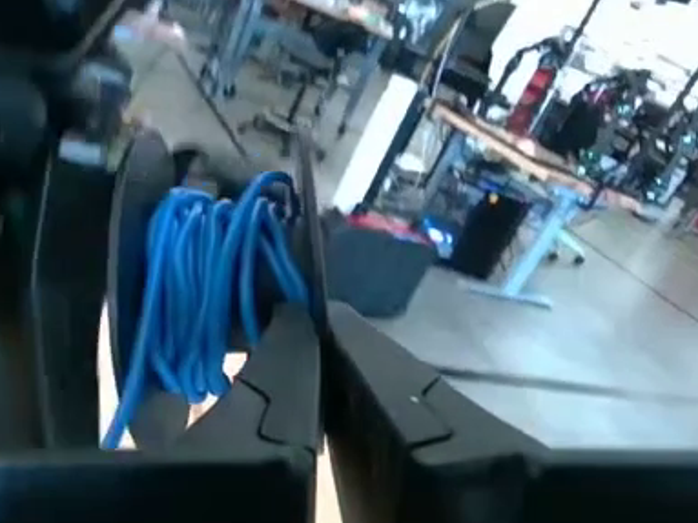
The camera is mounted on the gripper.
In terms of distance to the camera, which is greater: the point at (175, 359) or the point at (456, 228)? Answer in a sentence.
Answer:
When the point at (175, 359) and the point at (456, 228) are compared by camera distance, the farther is the point at (456, 228).
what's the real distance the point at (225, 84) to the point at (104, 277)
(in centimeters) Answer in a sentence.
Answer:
The point at (225, 84) and the point at (104, 277) sit about 481cm from each other.
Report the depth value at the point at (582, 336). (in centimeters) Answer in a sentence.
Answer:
Seen from the camera, the point at (582, 336) lies at a depth of 336cm.
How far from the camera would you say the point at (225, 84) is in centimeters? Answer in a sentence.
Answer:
From the viewpoint of this photo, the point at (225, 84) is 460cm away.
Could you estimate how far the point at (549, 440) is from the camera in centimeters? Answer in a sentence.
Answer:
In camera coordinates, the point at (549, 440) has a depth of 229cm.
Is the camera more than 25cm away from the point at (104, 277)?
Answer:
no
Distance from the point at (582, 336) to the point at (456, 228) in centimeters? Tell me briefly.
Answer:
Straight-line distance, the point at (456, 228) to the point at (582, 336): 86cm.
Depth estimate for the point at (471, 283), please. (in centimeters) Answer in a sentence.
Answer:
The camera sees the point at (471, 283) at a depth of 336cm.
